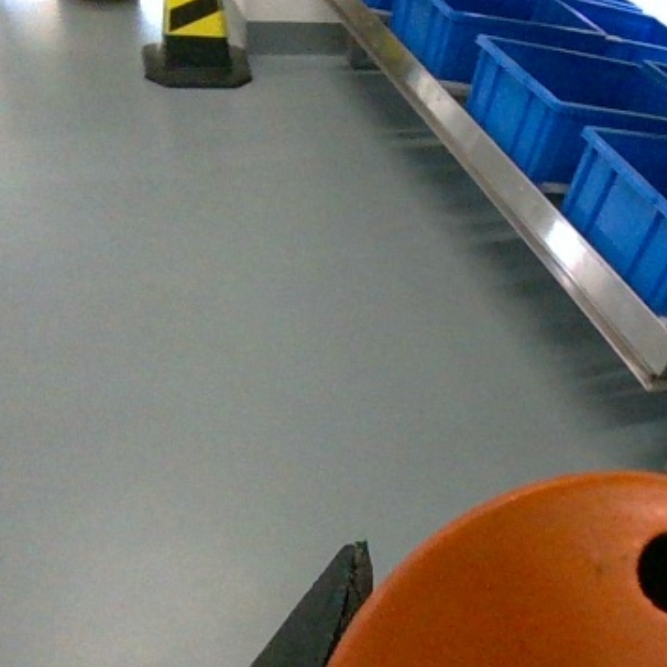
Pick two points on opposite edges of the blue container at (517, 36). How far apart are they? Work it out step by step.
True span: about 56.2 cm
Opposite edges: (391, 16), (596, 50)
Apparent span = sqrt((596 - 391)^2 + (50 - 16)^2) = 208 px
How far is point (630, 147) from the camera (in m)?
1.45
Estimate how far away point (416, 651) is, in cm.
7.6
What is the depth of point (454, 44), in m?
1.81
